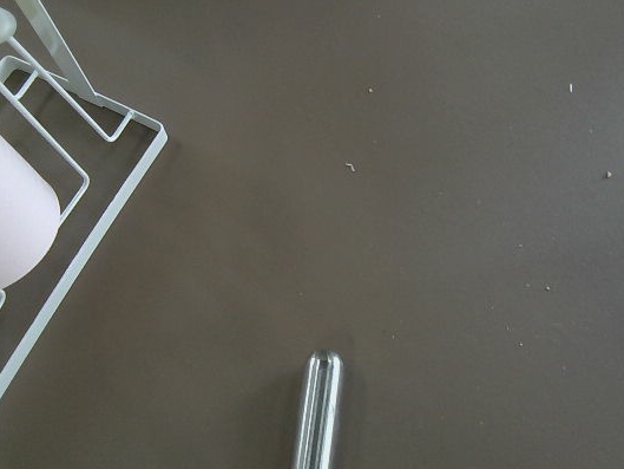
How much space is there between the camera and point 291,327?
0.339 meters

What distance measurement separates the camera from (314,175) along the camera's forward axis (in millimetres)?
374

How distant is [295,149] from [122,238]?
13.0 cm

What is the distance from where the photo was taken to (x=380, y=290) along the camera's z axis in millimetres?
349

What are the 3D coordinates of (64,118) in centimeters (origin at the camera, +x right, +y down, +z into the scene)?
(-17.3, -8.1, 37.8)

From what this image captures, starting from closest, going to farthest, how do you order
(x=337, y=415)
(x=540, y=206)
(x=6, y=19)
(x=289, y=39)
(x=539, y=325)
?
(x=6, y=19) → (x=337, y=415) → (x=539, y=325) → (x=540, y=206) → (x=289, y=39)

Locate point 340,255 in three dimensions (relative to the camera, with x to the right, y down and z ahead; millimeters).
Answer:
(18, 14, 356)

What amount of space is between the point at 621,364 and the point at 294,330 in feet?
0.658

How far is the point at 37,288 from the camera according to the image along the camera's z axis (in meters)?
0.339

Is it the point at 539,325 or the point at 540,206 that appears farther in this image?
the point at 540,206

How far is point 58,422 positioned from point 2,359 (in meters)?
0.052

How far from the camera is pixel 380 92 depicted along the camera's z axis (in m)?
0.397

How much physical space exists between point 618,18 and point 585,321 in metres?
0.245

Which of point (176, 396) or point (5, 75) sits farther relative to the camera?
point (5, 75)

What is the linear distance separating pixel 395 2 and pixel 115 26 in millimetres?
215

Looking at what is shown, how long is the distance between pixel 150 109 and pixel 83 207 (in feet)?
0.277

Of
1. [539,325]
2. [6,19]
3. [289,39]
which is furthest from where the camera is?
[289,39]

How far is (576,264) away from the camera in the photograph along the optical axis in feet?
1.182

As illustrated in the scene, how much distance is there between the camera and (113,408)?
319 mm

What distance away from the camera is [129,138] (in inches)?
14.76

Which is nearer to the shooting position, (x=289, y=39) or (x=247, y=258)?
(x=247, y=258)

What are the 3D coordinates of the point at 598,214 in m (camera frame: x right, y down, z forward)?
(0.192, -0.013, 0.372)

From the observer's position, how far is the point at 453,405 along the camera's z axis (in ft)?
1.077
